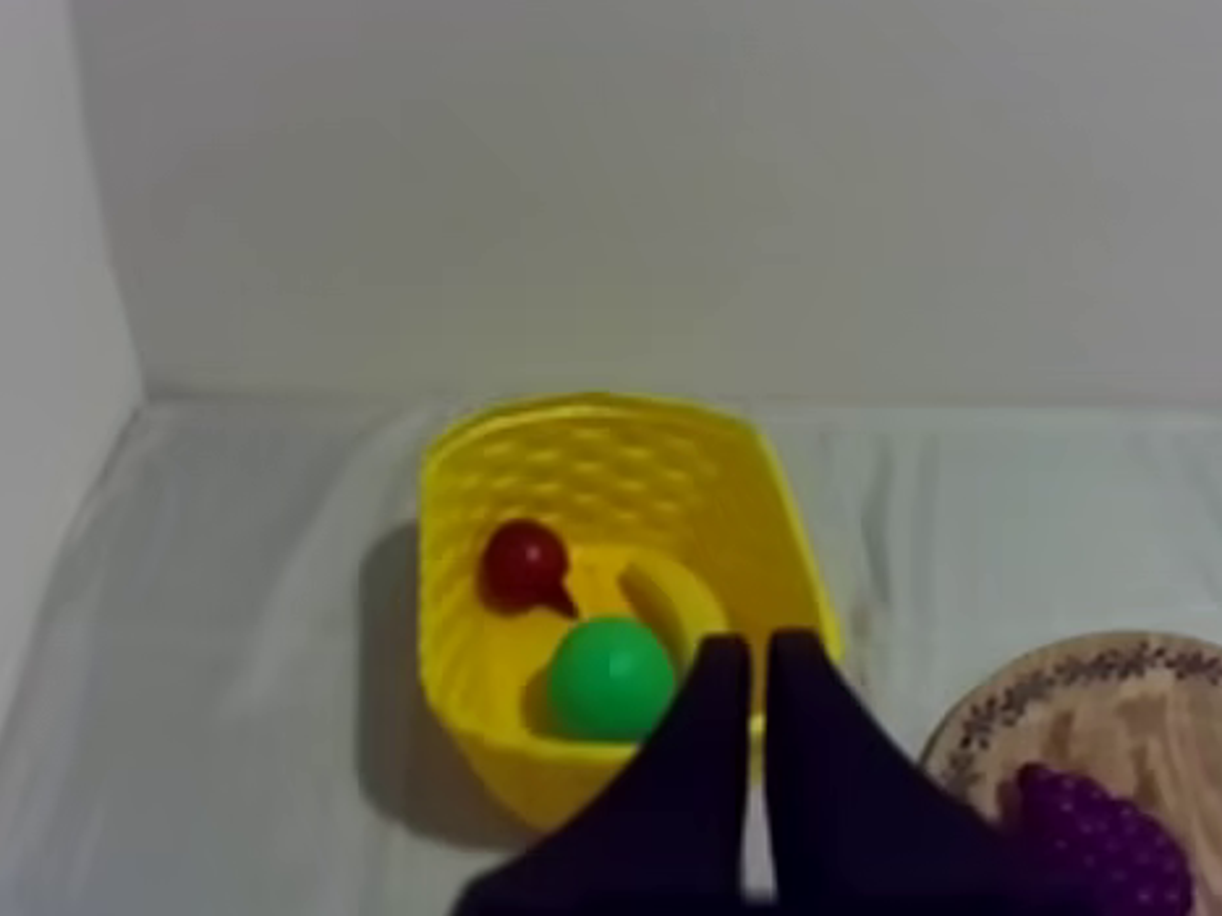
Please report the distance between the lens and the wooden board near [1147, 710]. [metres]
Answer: Around 0.572 metres
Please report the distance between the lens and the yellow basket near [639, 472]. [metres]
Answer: Around 0.608 metres
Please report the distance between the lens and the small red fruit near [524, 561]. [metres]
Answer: Around 0.568 metres
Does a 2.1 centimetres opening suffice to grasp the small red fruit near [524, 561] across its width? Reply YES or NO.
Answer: NO
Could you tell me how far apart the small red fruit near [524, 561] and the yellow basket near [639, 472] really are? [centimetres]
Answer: Around 9.0 centimetres
